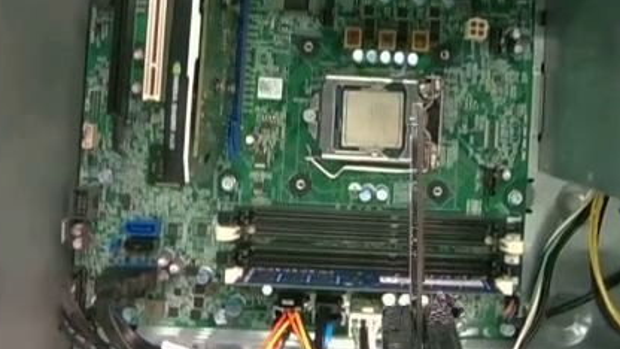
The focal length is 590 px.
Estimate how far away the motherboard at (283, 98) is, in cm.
32.3
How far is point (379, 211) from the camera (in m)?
0.324
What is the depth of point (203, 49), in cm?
25.1
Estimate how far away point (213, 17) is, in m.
0.262
